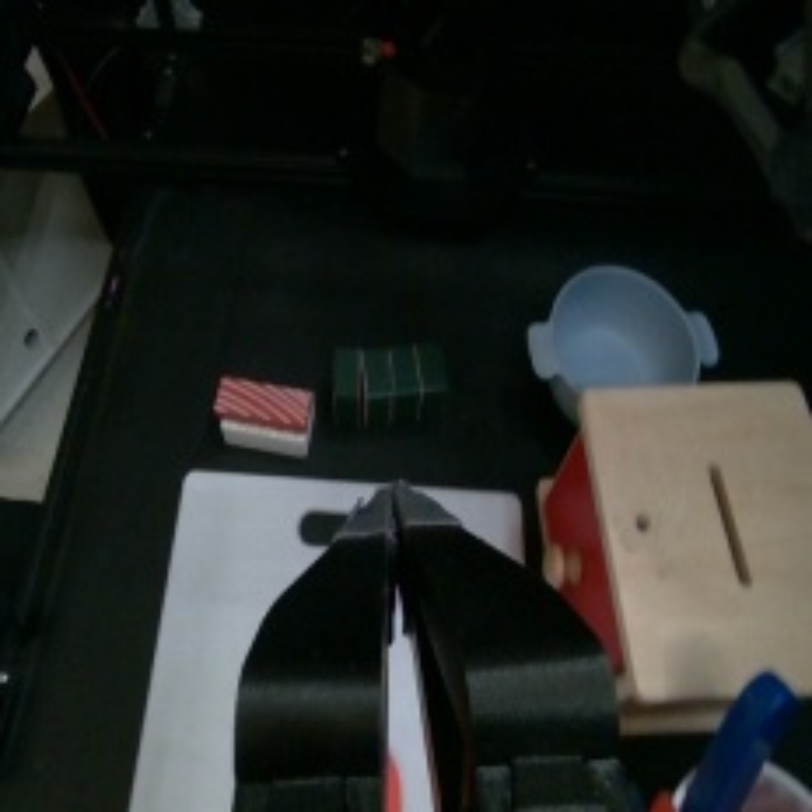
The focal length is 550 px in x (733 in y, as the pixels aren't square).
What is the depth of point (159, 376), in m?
0.479
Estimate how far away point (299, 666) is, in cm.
7.4
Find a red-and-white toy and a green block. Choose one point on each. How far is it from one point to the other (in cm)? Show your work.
Red-and-white toy: pixel (260, 411), depth ≈ 43.5 cm
Green block: pixel (390, 379), depth ≈ 44.4 cm
Gap in the image plane ≈ 10.5 cm
Depth gap = 44.4 − 43.5 = 0.9 cm
Total distance = √(gap in the image plane² + depth gap²) = √(10.5² + 0.9²) = 10.5 cm
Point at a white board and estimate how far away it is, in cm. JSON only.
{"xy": [201, 687], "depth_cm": 38.1}
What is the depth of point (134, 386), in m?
0.475
